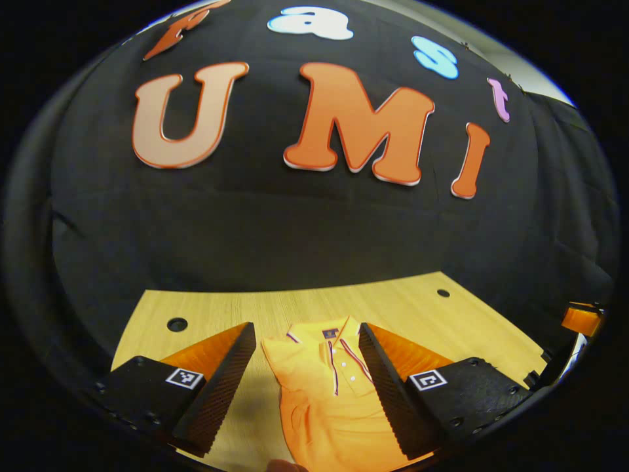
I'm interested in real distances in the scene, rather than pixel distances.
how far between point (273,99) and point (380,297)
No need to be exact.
Around 27 in.
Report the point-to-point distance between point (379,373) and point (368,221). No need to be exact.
Around 20 in.
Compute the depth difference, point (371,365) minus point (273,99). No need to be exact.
Around -10 in.
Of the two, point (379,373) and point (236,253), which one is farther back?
Point (236,253).
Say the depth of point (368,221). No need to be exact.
Around 23 in.
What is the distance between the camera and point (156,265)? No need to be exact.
Around 18 in.
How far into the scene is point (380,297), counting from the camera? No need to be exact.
Around 25 in.
